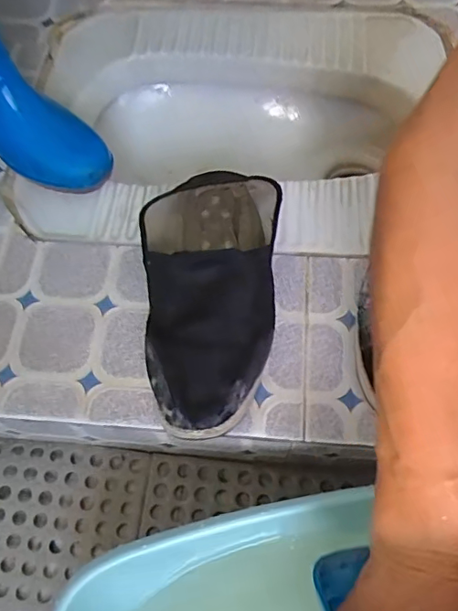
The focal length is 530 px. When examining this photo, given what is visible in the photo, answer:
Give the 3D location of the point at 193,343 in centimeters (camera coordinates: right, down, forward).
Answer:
(-2.9, 3.1, 43.1)

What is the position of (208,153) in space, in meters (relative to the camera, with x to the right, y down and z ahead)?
(-0.029, -0.221, 0.772)

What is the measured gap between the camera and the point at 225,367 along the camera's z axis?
43.6 centimetres

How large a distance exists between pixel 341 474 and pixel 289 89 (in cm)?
49.4

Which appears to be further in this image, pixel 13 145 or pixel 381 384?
pixel 13 145

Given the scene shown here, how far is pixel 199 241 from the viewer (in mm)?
512

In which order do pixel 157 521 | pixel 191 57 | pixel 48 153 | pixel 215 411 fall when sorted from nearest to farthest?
pixel 215 411 → pixel 157 521 → pixel 48 153 → pixel 191 57

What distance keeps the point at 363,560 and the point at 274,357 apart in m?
0.19

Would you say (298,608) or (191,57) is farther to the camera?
(191,57)

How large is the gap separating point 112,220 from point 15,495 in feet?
0.96

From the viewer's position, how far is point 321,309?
493mm

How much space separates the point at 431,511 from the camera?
0.28 metres

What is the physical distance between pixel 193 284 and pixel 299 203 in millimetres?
176

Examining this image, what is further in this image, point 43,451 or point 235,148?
point 235,148

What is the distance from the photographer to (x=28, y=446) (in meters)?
0.54

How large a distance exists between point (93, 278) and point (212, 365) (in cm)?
17.0

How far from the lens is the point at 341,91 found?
27.42 inches

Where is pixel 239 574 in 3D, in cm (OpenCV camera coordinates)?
(0.9, 22.2, 43.8)

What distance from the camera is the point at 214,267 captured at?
1.469 feet

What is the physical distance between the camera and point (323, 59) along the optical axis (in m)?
0.67

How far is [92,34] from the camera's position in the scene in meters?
0.79

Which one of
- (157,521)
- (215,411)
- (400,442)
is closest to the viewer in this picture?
(400,442)

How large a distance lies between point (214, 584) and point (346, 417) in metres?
0.17
